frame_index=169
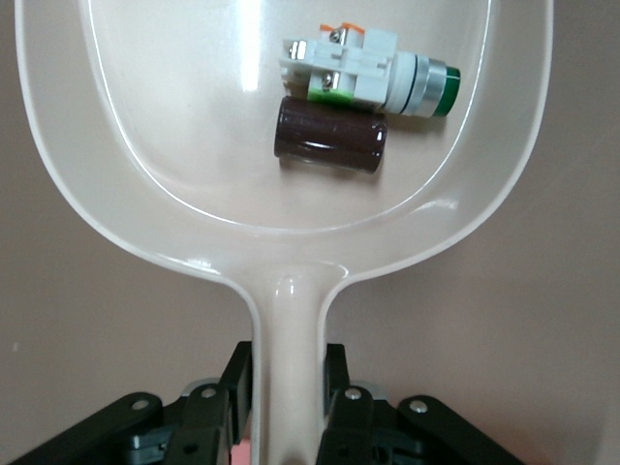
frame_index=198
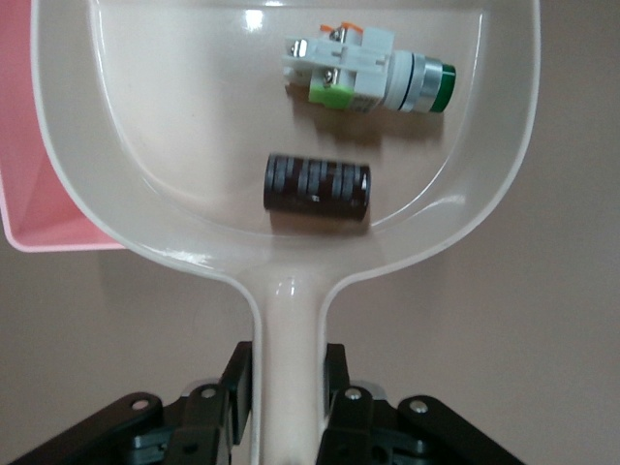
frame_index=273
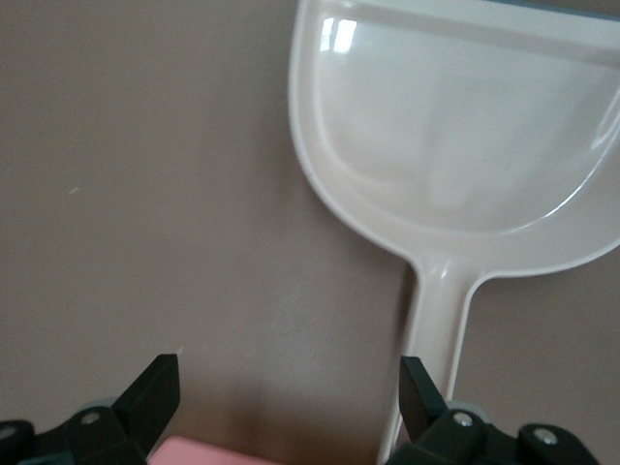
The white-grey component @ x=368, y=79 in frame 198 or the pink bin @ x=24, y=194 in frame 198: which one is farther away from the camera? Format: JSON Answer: {"value": "pink bin"}
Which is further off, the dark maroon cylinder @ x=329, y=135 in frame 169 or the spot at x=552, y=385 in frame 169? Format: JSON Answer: {"value": "spot at x=552, y=385 in frame 169"}
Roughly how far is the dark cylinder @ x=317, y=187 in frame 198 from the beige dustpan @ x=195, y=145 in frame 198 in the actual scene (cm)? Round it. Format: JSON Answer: {"value_cm": 6}
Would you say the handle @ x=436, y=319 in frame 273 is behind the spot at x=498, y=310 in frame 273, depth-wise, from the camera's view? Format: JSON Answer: {"value": false}
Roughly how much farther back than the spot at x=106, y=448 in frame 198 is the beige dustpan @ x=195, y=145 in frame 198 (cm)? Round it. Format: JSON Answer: {"value_cm": 8}
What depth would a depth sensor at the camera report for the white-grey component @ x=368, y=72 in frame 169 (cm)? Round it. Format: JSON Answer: {"value_cm": 16}
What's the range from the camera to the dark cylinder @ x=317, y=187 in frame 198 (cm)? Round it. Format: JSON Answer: {"value_cm": 17}
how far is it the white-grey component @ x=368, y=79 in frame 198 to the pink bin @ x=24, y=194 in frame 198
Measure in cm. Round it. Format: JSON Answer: {"value_cm": 27}
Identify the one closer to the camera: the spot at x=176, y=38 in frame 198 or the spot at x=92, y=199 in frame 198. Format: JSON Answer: {"value": "spot at x=92, y=199 in frame 198"}
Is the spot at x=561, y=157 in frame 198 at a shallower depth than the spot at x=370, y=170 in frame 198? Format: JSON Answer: {"value": false}
